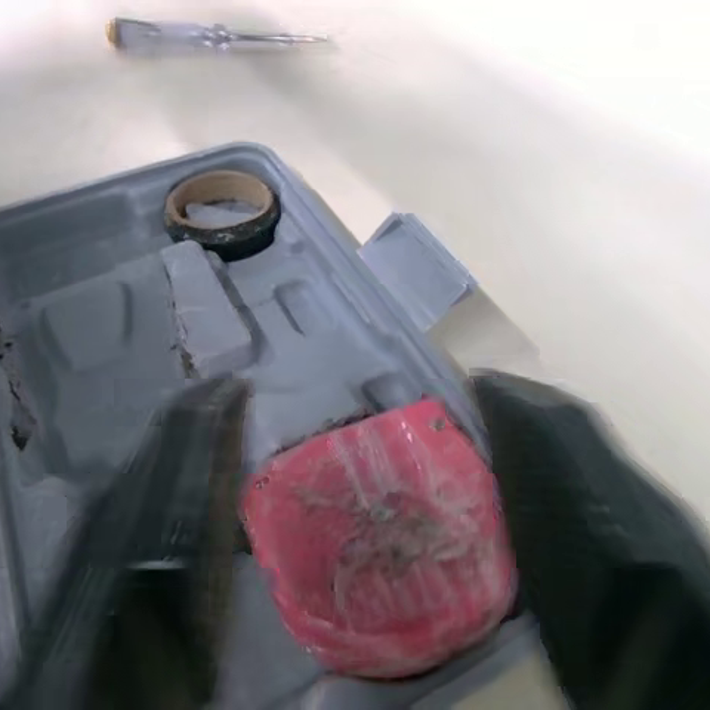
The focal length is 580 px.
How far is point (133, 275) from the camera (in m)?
0.198
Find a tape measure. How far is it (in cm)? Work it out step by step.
Pixel: (372, 542)
Opposite edges: (335, 427), (438, 663)
Span in the image = sqrt((438 - 335)**2 + (663 - 427)**2) = 257 px
Real span ~ 5.5 cm
Depth = focal length * real span / span in the image = 580 * 5.5 / 257 = 12.4 cm
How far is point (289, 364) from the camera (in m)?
0.173
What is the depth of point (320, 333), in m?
0.178
